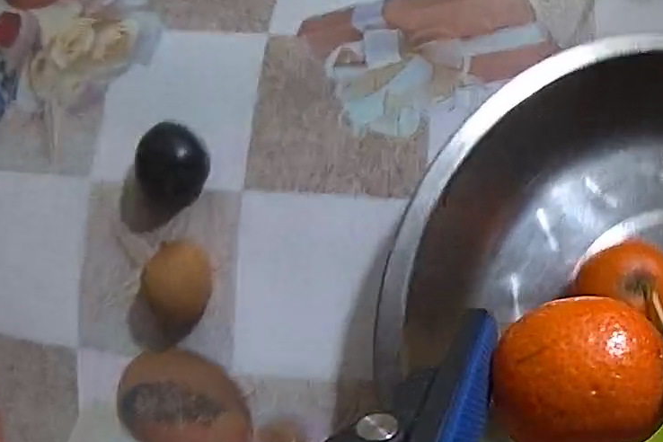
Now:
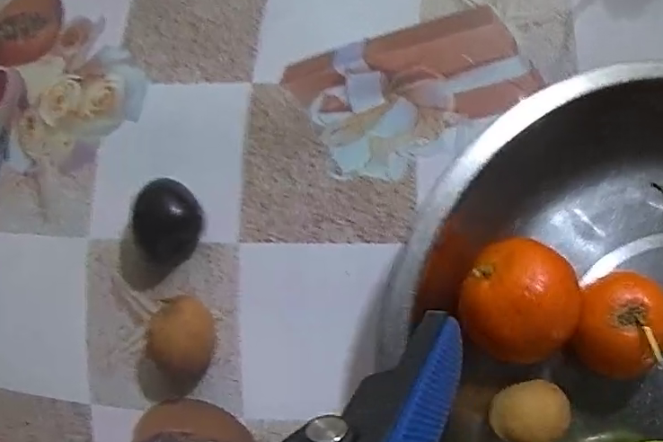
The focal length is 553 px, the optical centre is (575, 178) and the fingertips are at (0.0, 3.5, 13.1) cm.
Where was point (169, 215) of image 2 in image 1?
[175, 158]
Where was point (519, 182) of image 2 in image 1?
[531, 147]
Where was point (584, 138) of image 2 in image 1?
[598, 107]
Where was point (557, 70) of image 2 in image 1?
[574, 39]
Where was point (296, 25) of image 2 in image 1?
out of view
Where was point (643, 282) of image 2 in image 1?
[653, 253]
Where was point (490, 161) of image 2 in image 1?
[501, 123]
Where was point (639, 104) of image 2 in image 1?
[654, 77]
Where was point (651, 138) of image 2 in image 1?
out of view
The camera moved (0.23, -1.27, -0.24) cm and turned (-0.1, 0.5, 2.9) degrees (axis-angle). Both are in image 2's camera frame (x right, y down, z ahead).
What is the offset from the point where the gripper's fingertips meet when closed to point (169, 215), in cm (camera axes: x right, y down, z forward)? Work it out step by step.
In image 1: (175, 158)
Lens distortion: too large to triangulate
Estimated depth ≈ 14.4 cm
Right of the camera ≈ -13.2 cm
Down from the camera ≈ 1.2 cm
From the fingertips = (right, down, depth) - fingertips = (-13.2, 1.2, 14.4) - (0.0, 3.5, 13.1) = (-13.2, -2.3, 1.3) cm
Would the fingertips close on that exact spot? no
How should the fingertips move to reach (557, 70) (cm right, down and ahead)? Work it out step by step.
In image 1: (574, 39)
Lens distortion: small
Without the rotation = (574, 39) rotated by (0.1, -0.5, -2.9) degrees = (562, 38)
Parallax in y = 38 - 70 = -32 px
Pixels from centre = 38 - 178 = -140 px
Depth = (focal length · move down - pixels from centre · move ahead) / parallax = (553 · (-1.27) - (-140) · (-0.24)) / (-32) = (-702.31 - 33.6) / (-32) = -735.91 / (-32) = 23.0 cm
Right of the camera = (x - centre x) · depth / focal length = (557 - 575) · 23.0 / 553 = -0.7 cm
Down from the camera = (y - centre y) · depth / focal length = (70 - 178) · 23.0 / 553 = -4.5 cm
From the fingertips = (right, down, depth) - fingertips = (-0.7, -4.5, 23.0) - (0.0, 3.5, 13.1) = (-0.7, -8.0, 9.9) cm
Would the fingertips close on that exact spot? no
